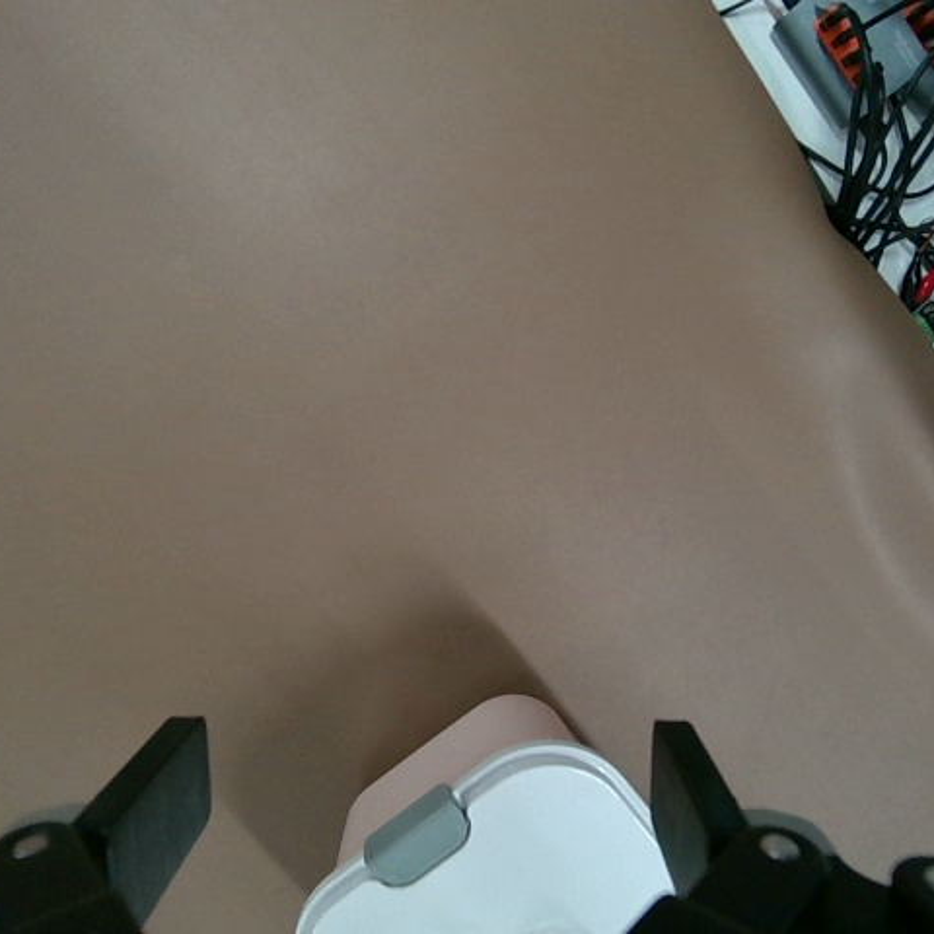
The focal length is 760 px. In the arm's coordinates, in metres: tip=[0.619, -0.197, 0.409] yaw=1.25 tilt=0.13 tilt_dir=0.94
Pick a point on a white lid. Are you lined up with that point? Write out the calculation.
White lid: at (559, 857)
Spot straight below the gripper: (397, 490)
Offset right in the image ~ 0.089 m
Offset up in the image ~ -0.210 m
Image right, in the arm's axes = (cos(yaw), sin(yaw)) = (cos(1.25), sin(1.25)) = (0.315, 0.949)
Image up, in the arm's axes = (-sin(yaw), cos(yaw)) = (-0.949, 0.315)
Move = offset right * image right + offset up * image up = 0.089 * (0.315, 0.949) + (-0.210) * (-0.949, 0.315) = (0.227, 0.018) m
Goal = tip + move = (0.619, -0.197) + (0.227, 0.018) = (0.846, -0.179) m
Length of the move = sqrt(0.227**2 + 0.018**2) = 0.228 m
Lined up (within 0.02 m)? 0.228 >= 0.02, so no
